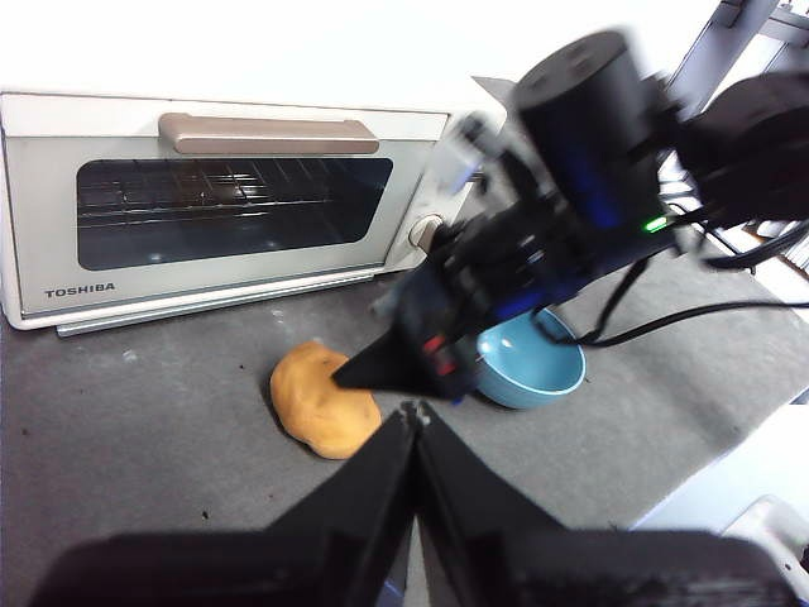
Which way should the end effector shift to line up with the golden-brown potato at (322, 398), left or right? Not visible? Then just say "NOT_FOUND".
Left.

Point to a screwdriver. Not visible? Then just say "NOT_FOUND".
NOT_FOUND

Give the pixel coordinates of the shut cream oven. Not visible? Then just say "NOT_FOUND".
(229, 204)

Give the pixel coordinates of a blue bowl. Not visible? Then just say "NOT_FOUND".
(537, 367)

